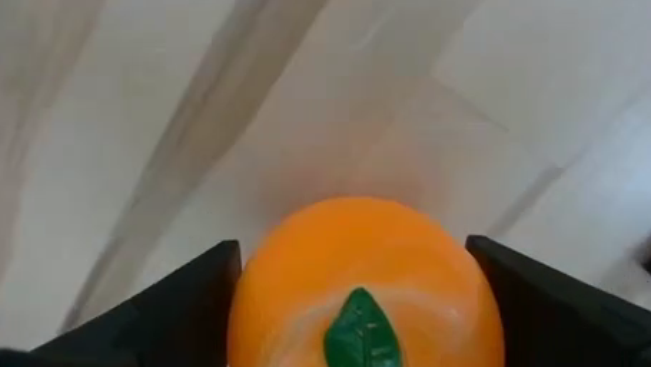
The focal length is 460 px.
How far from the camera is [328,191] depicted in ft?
0.387

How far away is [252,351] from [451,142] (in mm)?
68

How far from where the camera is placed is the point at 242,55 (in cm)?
10.2

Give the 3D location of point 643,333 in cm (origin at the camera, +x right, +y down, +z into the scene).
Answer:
(4.2, 2.0, 6.3)

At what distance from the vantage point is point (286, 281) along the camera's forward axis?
0.077 meters

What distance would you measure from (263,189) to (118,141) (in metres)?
0.037

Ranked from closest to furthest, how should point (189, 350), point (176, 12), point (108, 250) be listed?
point (189, 350) → point (176, 12) → point (108, 250)

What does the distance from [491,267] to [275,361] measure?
47 millimetres

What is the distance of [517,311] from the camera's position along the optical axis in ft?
0.278

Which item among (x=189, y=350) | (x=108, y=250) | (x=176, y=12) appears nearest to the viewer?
(x=189, y=350)

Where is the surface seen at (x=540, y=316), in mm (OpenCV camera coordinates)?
(35, 22, 78)

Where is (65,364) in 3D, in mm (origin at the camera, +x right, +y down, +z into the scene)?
(-25, 18, 44)

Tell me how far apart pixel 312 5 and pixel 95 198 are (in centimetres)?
7.3

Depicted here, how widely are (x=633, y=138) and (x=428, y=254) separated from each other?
0.231ft

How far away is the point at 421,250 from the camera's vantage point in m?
0.080

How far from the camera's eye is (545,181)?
0.389 feet

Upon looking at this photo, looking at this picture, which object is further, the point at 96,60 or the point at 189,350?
the point at 96,60

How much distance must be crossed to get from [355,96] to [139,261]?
74 millimetres

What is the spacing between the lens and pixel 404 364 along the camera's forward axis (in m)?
0.074

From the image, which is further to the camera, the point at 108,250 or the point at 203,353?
the point at 108,250

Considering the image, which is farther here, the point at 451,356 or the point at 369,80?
the point at 369,80

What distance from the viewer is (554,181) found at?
0.119 meters

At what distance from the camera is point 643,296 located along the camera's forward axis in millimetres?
133
